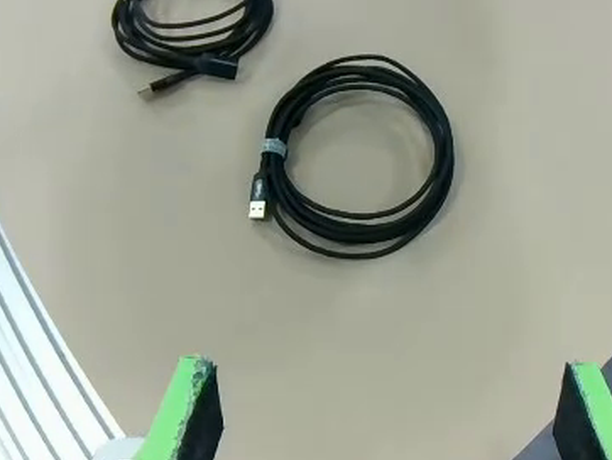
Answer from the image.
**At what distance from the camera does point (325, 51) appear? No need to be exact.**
Approximately 0.50m.

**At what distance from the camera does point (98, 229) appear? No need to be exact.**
Approximately 0.45m.

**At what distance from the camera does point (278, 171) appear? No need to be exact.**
Approximately 0.44m.

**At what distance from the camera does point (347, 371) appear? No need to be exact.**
Approximately 0.41m.

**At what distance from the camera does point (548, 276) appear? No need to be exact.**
Approximately 0.42m.

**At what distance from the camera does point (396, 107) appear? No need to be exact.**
Approximately 0.48m.

